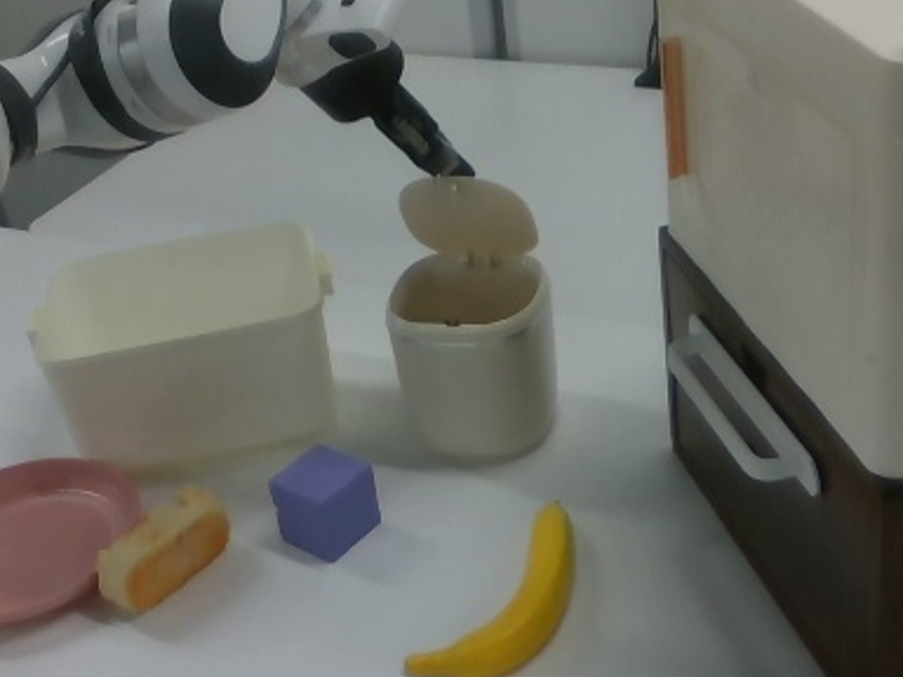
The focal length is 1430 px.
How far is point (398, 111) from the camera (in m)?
1.06
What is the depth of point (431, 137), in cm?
106.0
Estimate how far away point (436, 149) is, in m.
1.07
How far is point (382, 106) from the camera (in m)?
1.05
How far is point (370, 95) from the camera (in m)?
1.04
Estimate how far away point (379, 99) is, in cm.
104.9
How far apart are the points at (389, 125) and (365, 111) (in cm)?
2.1
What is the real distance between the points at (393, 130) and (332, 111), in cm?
4.7
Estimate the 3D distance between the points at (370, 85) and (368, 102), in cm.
1.3
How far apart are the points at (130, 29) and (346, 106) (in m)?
0.20
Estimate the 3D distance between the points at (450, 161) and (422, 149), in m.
0.08
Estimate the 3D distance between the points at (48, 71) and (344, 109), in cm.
21.8
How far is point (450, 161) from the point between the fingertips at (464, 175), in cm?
3.1
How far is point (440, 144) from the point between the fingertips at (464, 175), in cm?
9.9
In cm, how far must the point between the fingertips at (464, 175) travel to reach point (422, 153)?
10.7
